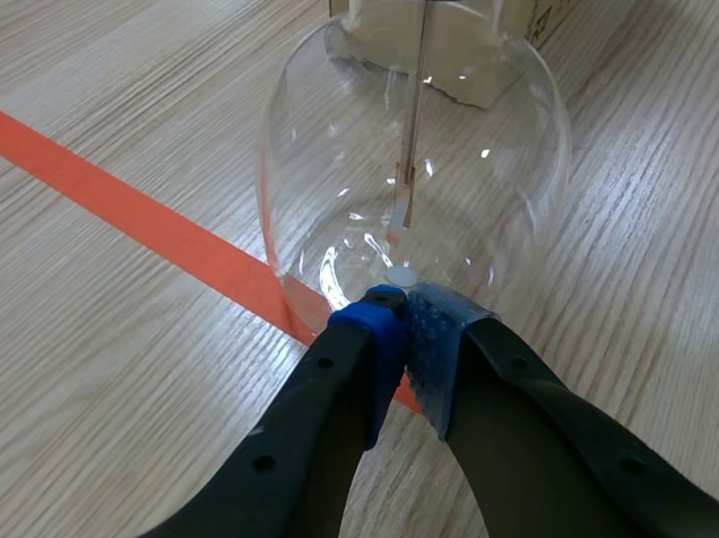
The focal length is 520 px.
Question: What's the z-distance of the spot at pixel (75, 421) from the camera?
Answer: 16.8 cm

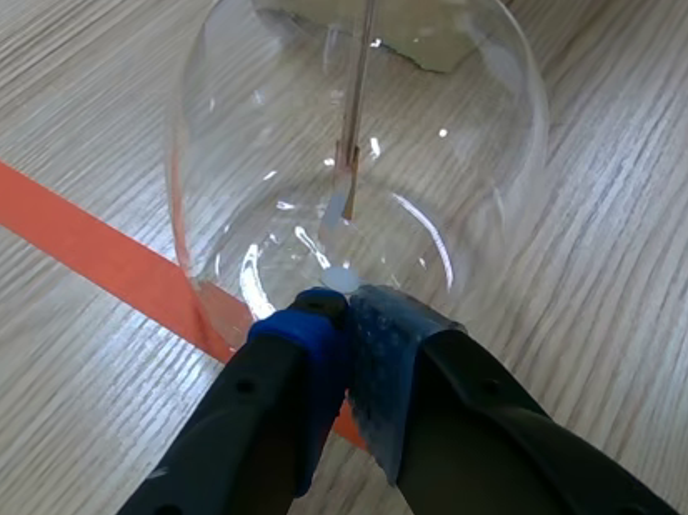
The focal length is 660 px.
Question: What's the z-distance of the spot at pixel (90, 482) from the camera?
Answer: 16.3 cm

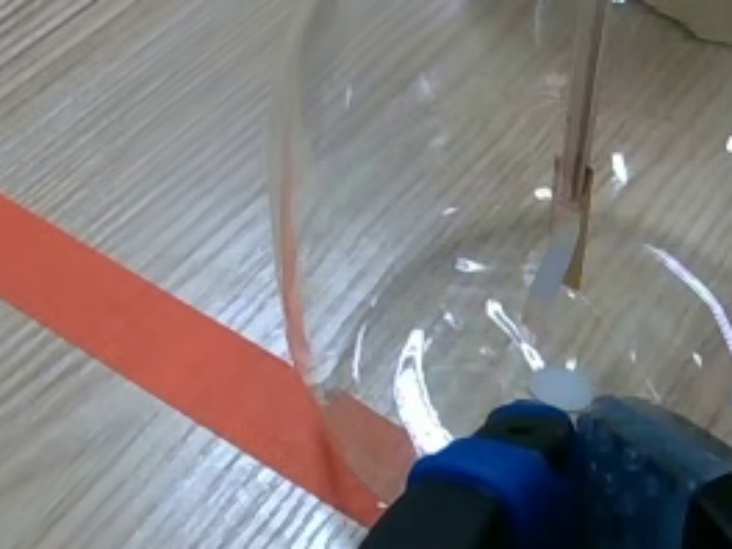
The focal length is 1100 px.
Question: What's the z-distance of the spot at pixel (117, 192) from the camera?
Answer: 24.3 cm

